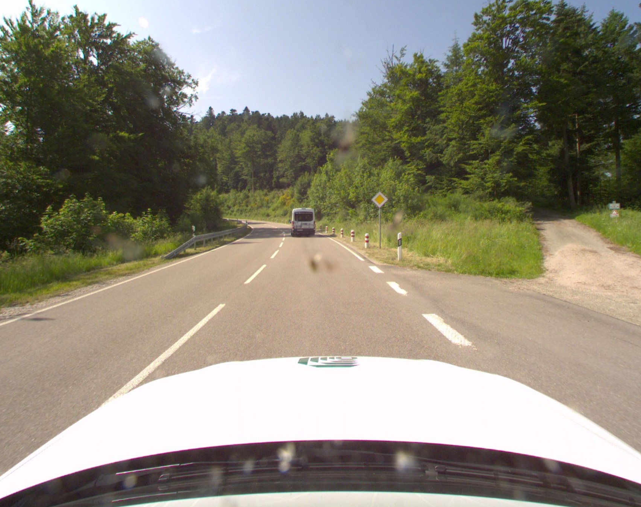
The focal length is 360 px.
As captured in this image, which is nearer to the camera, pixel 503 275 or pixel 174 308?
pixel 174 308

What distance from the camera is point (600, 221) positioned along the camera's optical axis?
2269cm

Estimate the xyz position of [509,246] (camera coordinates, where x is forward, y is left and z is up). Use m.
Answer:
(14.92, -7.73, 0.32)

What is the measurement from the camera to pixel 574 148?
41474mm

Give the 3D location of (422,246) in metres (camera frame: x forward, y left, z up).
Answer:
(14.64, -4.09, 0.33)

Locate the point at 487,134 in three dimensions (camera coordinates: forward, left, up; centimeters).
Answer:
(3095, -1460, 1026)

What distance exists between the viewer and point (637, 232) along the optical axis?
51.5 ft

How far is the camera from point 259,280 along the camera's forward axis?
955 centimetres

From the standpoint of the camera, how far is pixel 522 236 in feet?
59.1

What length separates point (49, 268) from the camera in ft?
36.2

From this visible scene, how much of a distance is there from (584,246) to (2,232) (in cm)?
3232

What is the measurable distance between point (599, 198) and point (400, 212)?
31.7 meters

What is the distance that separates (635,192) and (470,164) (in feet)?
81.2

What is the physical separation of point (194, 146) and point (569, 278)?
53.9 m

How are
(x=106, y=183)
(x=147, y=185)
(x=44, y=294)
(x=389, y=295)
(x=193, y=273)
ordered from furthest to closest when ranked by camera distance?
(x=147, y=185) → (x=106, y=183) → (x=193, y=273) → (x=44, y=294) → (x=389, y=295)

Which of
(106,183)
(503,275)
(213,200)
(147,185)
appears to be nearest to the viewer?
(503,275)

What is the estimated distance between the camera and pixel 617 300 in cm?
761

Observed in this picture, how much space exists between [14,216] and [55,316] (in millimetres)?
22382

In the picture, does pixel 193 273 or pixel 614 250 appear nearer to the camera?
pixel 193 273

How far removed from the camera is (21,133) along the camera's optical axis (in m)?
26.7

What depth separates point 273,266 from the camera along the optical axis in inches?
477

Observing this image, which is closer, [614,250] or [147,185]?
[614,250]

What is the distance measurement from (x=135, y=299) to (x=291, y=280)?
3525 mm
